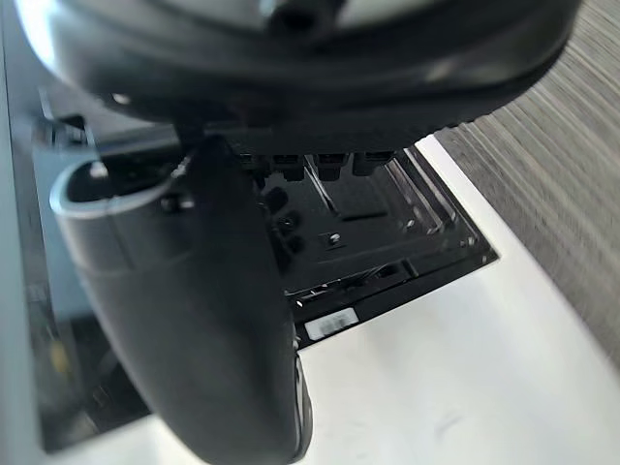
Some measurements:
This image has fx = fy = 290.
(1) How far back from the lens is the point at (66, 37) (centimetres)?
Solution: Estimated at 4.0 centimetres.
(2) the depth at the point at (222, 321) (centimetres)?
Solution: Maybe 5.4 centimetres.
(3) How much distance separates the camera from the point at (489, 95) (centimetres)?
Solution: 5.2 centimetres.
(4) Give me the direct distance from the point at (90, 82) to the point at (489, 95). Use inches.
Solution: Roughly 2.6 inches.
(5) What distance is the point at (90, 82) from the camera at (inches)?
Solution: About 1.8 inches.
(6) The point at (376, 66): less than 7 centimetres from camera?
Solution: yep
